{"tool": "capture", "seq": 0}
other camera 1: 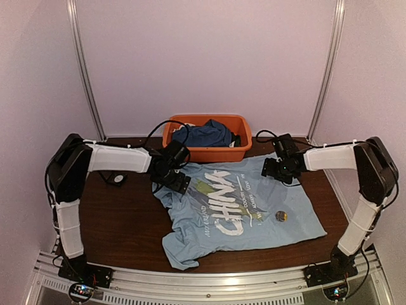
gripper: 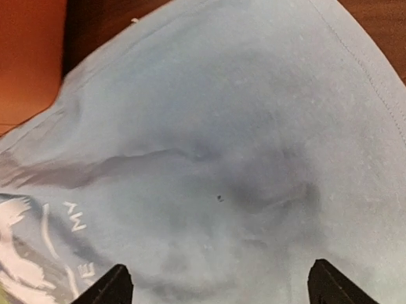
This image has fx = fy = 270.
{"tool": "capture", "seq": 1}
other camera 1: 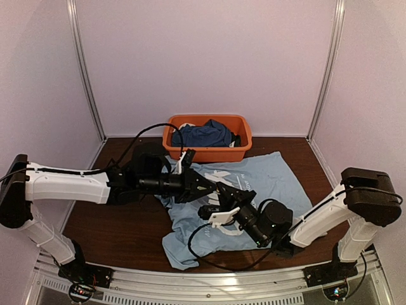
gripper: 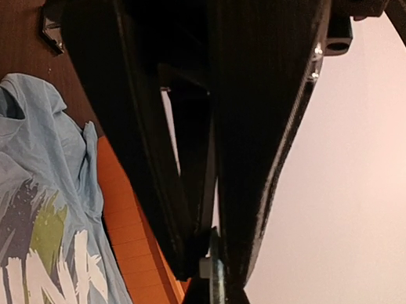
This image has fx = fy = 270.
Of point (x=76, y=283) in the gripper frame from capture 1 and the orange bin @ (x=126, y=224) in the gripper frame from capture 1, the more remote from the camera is the orange bin @ (x=126, y=224) in the gripper frame from capture 1.
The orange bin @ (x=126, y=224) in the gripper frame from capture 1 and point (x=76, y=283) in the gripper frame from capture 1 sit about 13.4 cm from each other.
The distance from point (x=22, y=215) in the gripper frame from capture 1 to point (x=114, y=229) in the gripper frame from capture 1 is 18.4 cm.
